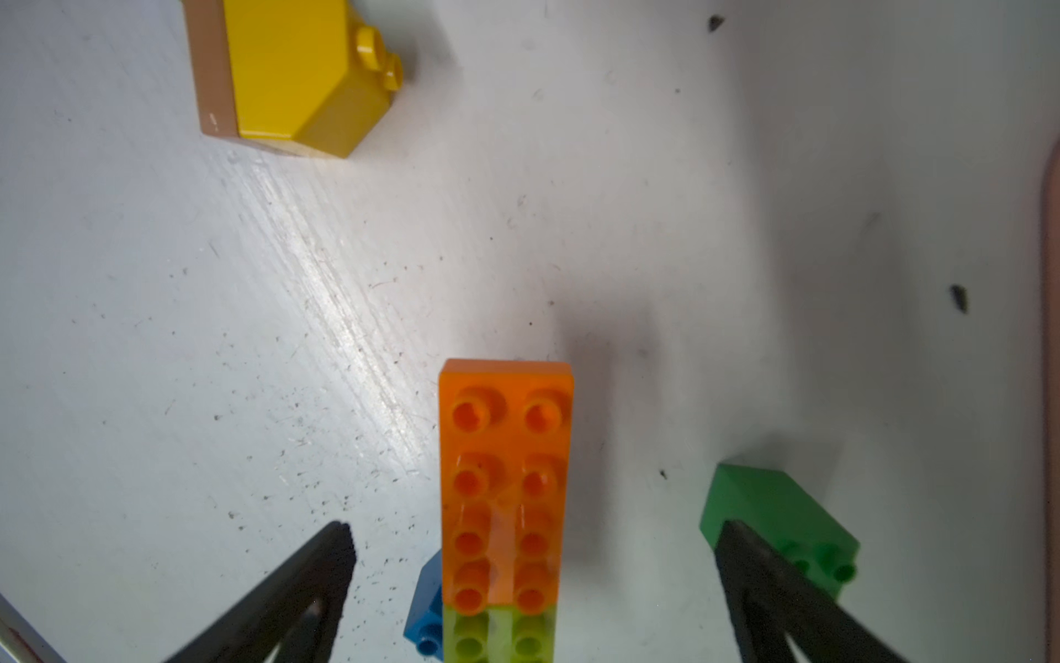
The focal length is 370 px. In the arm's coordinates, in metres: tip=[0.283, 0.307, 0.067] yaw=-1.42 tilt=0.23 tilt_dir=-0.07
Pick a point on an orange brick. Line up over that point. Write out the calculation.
Orange brick: pixel (504, 459)
Spot straight below the gripper: (532, 539)
Error right in the picture ≈ -0.007 m
Error up in the picture ≈ 0.021 m
Picture right, in the arm's axes = (cos(yaw), sin(yaw)) = (cos(-1.42), sin(-1.42)) = (0.150, -0.989)
Picture up, in the arm's axes = (-sin(yaw), cos(yaw)) = (0.989, 0.150)
Move = error right × picture right + error up × picture up = -0.007 × (0.150, -0.989) + 0.021 × (0.989, 0.150) = (0.020, 0.010) m
Target = tip + move = (0.283, 0.307) + (0.020, 0.010) = (0.303, 0.317) m
Length of the move = √(0.020² + 0.010²) = 0.022 m
Lined up before the move (within 0.02 m)? 0.022 ≥ 0.02, so no
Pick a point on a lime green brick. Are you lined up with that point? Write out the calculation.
Lime green brick: pixel (499, 634)
Spot straight below the gripper: (532, 539)
Error right in the picture ≈ -0.009 m
Error up in the picture ≈ -0.032 m
Picture right, in the arm's axes = (cos(yaw), sin(yaw)) = (cos(-1.42), sin(-1.42)) = (0.150, -0.989)
Picture up, in the arm's axes = (-sin(yaw), cos(yaw)) = (0.989, 0.150)
Move = error right × picture right + error up × picture up = -0.009 × (0.150, -0.989) + (-0.032) × (0.989, 0.150) = (-0.033, 0.004) m
Target = tip + move = (0.283, 0.307) + (-0.033, 0.004) = (0.250, 0.311) m
Length of the move = √((-0.033)² + 0.004²) = 0.033 m
Lined up (within 0.02 m)? 0.033 ≥ 0.02, so no
